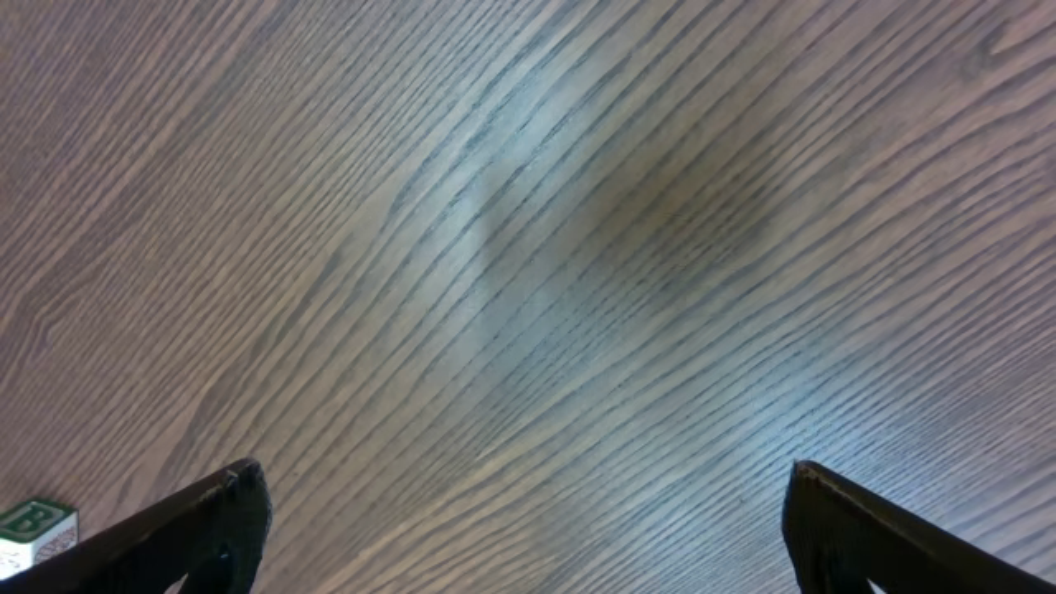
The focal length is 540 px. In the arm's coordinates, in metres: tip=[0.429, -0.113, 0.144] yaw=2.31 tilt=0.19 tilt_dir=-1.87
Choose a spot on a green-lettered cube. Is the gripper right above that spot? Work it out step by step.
Green-lettered cube: pixel (38, 525)
Where the gripper would land: (559, 285)
Gap right in the picture: about -0.291 m
Gap up in the picture: about -0.147 m
Picture right, in the arm's axes = (cos(yaw), sin(yaw)) = (cos(2.31), sin(2.31)) = (-0.674, 0.739)
Picture up, in the arm's axes = (-sin(yaw), cos(yaw)) = (-0.739, -0.674)
Move = gap right * picture right + gap up * picture up = -0.291 * (-0.674, 0.739) + (-0.147) * (-0.739, -0.674) = (0.305, -0.116) m
Target = tip + move = (0.429, -0.113) + (0.305, -0.116) = (0.734, -0.229) m
Length of the move = sqrt(0.305^2 + (-0.116)^2) = 0.326 m
Lined up (within 0.02 m)? 0.326 >= 0.02, so no
